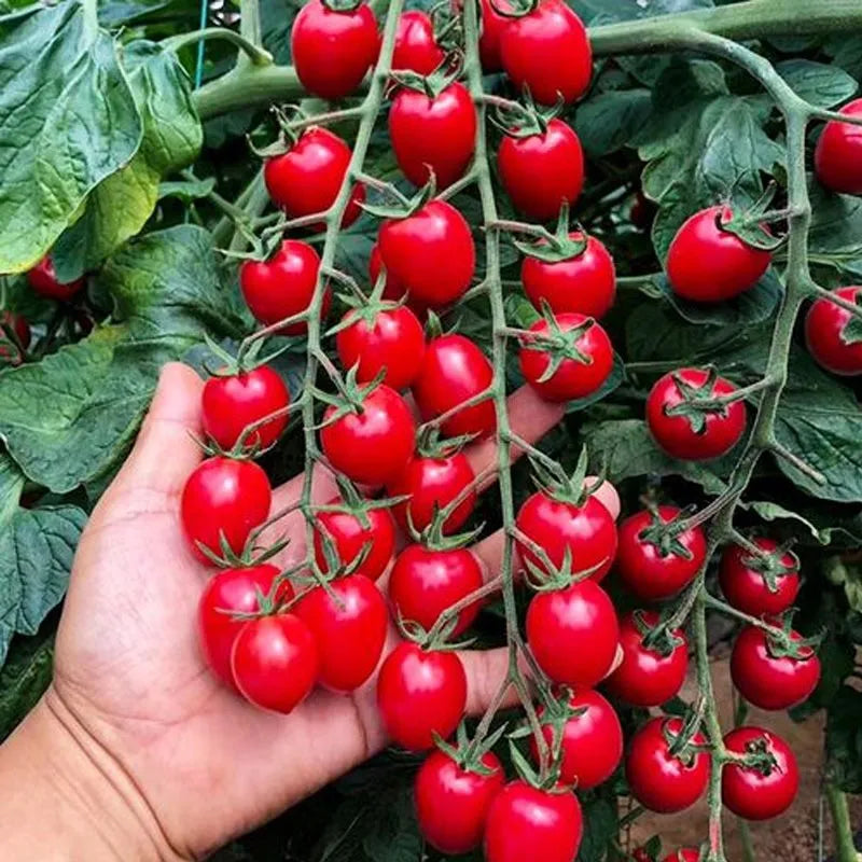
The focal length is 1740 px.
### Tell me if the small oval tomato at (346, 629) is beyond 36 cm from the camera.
Yes

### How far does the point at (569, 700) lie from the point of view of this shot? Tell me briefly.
Somewhere near 50.8 cm.

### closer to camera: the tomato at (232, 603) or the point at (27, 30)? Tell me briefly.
Closer: the tomato at (232, 603)

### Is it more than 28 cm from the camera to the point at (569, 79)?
Yes

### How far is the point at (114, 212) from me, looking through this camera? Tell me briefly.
About 61.6 cm from the camera.

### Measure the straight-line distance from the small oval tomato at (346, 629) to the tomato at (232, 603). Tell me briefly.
I'd say 3.5 cm.

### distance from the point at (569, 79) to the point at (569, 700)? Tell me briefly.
I get 19.6 cm.

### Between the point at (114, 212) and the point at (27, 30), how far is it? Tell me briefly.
Close to 7.9 cm.

